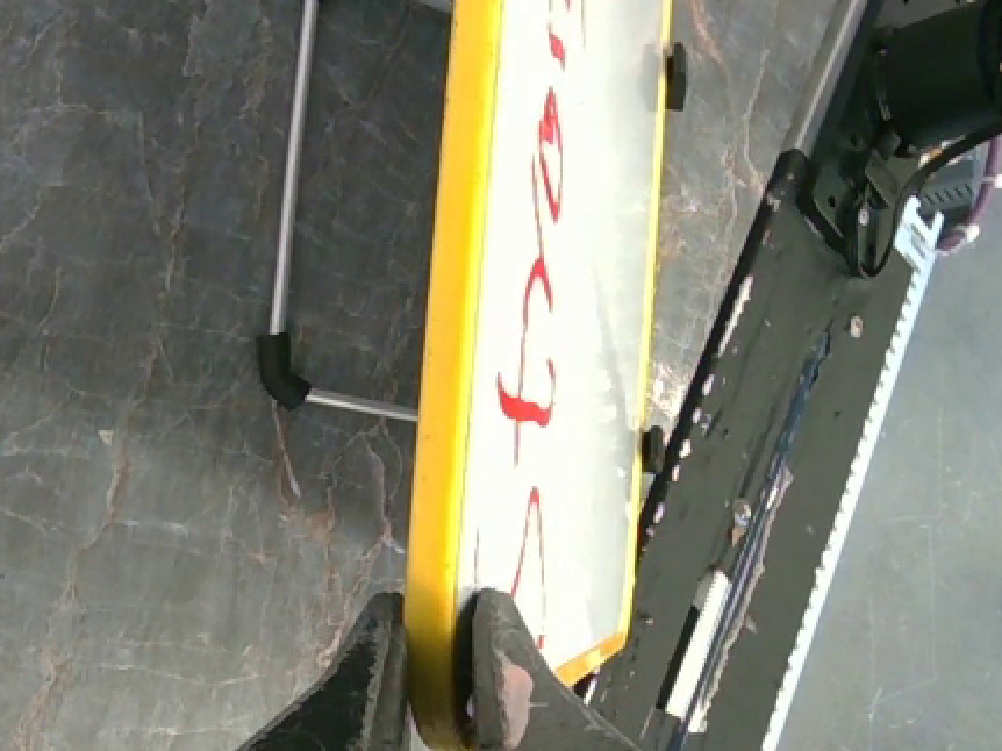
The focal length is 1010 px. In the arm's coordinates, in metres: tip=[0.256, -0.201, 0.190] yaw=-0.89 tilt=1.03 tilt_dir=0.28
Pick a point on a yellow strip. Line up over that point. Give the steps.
Yellow strip: at (482, 22)
Spot straight below the gripper: (112, 569)
Offset right in the image ≈ -0.006 m (measured parallel to the ground, though from here the point appears right of the landing spot)
Offset up in the image ≈ 0.078 m
Image right, in the arm's axes = (cos(yaw), sin(yaw)) = (cos(-0.89), sin(-0.89)) = (0.629, -0.777)
Image up, in the arm's axes = (-sin(yaw), cos(yaw)) = (0.777, 0.629)
Move = offset right × image right + offset up × image up = -0.006 × (0.629, -0.777) + 0.078 × (0.777, 0.629) = (0.057, 0.054) m
Target = tip + move = (0.256, -0.201) + (0.057, 0.054) = (0.313, -0.147) m
Length of the move = √(0.057² + 0.054²) = 0.079 m
Lined up before moving (within 0.02 m)? 0.079 ≥ 0.02, so no
